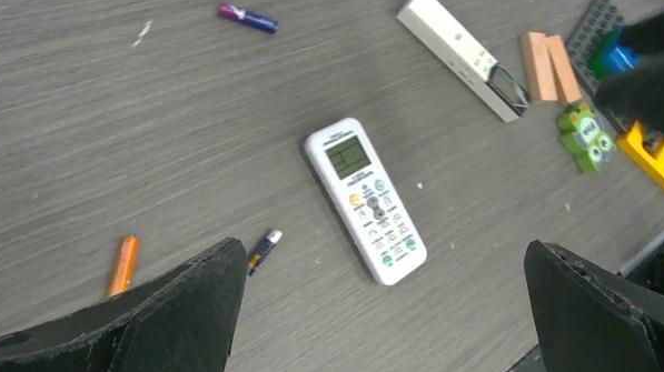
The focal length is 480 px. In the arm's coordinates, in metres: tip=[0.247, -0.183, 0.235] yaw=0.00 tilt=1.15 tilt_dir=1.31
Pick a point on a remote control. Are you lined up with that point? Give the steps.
Remote control: pixel (362, 191)
Going straight down, the gripper lands at: (241, 274)
Error right in the picture ≈ 0.081 m
Error up in the picture ≈ 0.063 m
Picture right, in the arm's axes = (cos(yaw), sin(yaw)) = (cos(0.00), sin(0.00)) = (1.000, 0.000)
Picture up, in the arm's axes = (-sin(yaw), cos(yaw)) = (0.000, 1.000)
Move = error right * picture right + error up * picture up = 0.081 * (1.000, 0.000) + 0.063 * (0.000, 1.000) = (0.081, 0.063) m
Goal = tip + move = (0.247, -0.183) + (0.081, 0.063) = (0.328, -0.120) m
Length of the move = sqrt(0.081^2 + 0.063^2) = 0.103 m
Lined up (within 0.02 m)? 0.103 >= 0.02, so no
